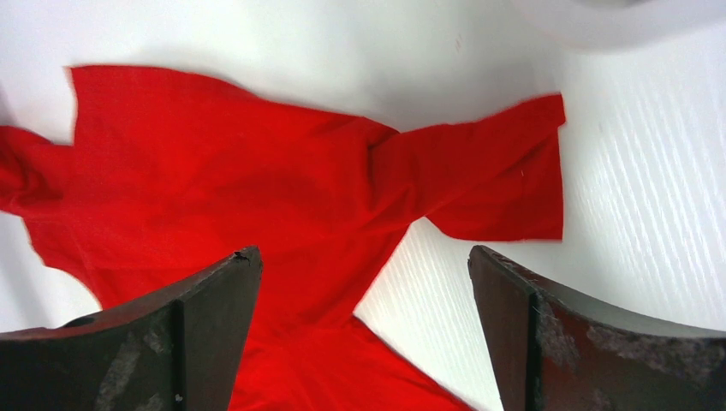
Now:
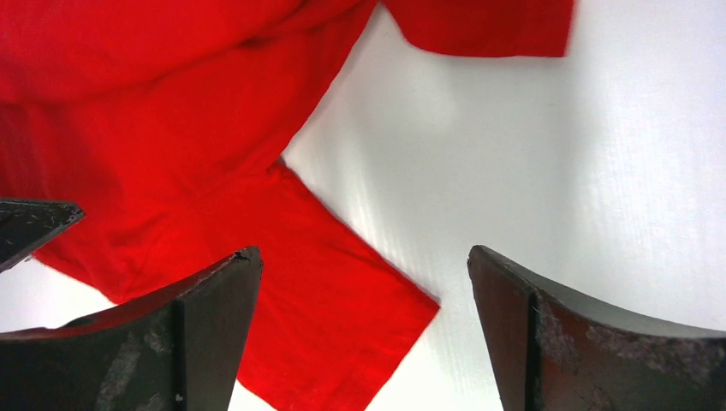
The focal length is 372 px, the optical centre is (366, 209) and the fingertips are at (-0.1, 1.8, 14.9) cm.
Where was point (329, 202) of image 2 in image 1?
[391, 343]
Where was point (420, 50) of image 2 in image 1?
[454, 239]
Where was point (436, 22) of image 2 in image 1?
[463, 221]
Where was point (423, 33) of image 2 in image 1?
[454, 228]
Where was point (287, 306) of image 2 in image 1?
out of view
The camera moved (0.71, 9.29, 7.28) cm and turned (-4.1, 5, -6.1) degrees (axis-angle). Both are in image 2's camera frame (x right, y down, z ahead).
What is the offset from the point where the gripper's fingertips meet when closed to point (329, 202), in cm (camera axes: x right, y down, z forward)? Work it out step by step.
Match in image 1: (391, 343)
Lens distortion: small
Corrected for the turn = (391, 343) rotated by (4.1, -5, 6.1) degrees = (346, 314)
Disparity in y = 314 − 202 = 112 px
Pixels from centre = 314 − 209 = 105 px
Depth = (focal length × move down − pixels from centre × move ahead) ÷ disparity = (372 × 9.29 − 105 × 7.28) ÷ 112 = (3455.88 − 764.4) ÷ 112 = 2691.48 ÷ 112 = 24.0 cm
Right of the camera = (x − centre x) × depth ÷ focal length = (329 − 366) × 24.0 ÷ 372 = -2.4 cm
Down from the camera = (y − centre y) × depth ÷ focal length = (202 − 209) × 24.0 ÷ 372 = -0.5 cm
Offset = (right, down, depth) − fingertips = (-2.4, -0.5, 24.0) − (-0.1, 1.8, 14.9) = (-2.3, -2.3, 9.1) cm
Between the fingers? no
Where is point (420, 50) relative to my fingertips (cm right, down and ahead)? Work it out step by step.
Match in image 1: (454, 239)
Lens distortion: small
Corrected for the turn = (454, 239) rotated by (4.1, -5, 6.1) degrees = (418, 219)
Disparity in y = 219 − 50 = 169 px
Pixels from centre = 219 − 209 = 10 px
Depth = (focal length × move down − pixels from centre × move ahead) ÷ disparity = (372 × 9.29 − 10 × 7.28) ÷ 169 = (3455.88 − 72.8) ÷ 169 = 3383.08 ÷ 169 = 20.0 cm
Right of the camera = (x − centre x) × depth ÷ focal length = (420 − 366) × 20.0 ÷ 372 = 2.9 cm
Down from the camera = (y − centre y) × depth ÷ focal length = (50 − 209) × 20.0 ÷ 372 = -8.5 cm
Offset = (right, down, depth) − fingertips = (2.9, -8.5, 20.0) − (-0.1, 1.8, 14.9) = (3.0, -10.3, 5.1) cm
Between the fingers? no
